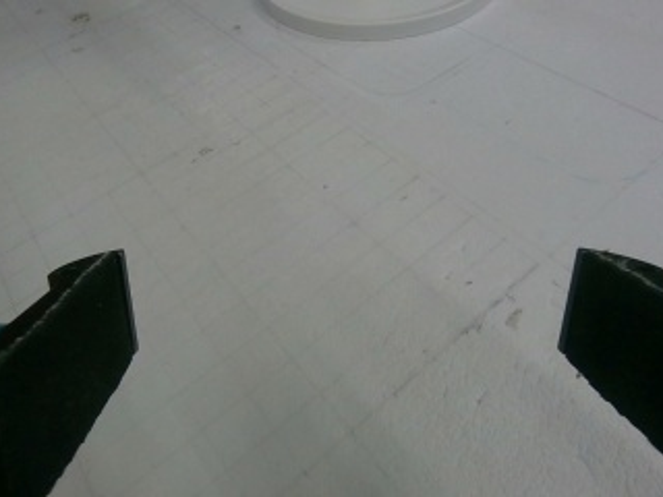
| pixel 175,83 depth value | 0.32 m. |
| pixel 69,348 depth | 0.07 m. |
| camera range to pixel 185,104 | 0.31 m. |
